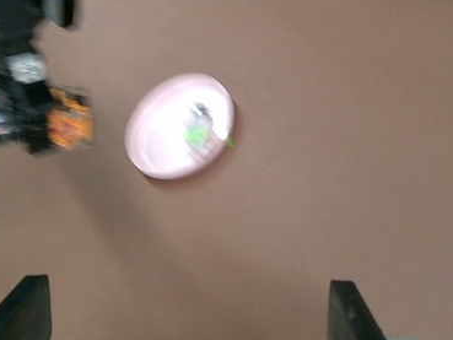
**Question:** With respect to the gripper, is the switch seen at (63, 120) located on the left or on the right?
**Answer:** Left

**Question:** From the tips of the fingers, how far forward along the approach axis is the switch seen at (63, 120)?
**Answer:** 21.0cm

